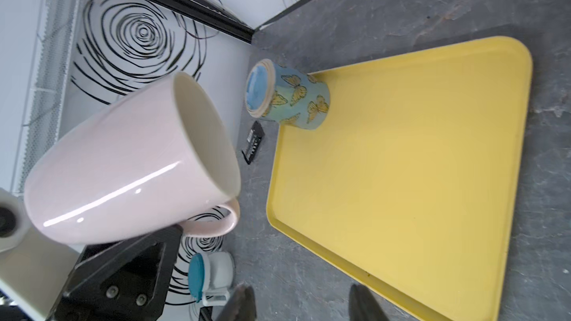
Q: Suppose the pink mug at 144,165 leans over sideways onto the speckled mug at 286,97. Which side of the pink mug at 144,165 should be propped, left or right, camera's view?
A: Right.
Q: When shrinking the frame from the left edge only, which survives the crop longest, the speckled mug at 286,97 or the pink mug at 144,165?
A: The speckled mug.
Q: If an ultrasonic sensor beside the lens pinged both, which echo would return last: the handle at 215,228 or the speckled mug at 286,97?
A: The speckled mug.
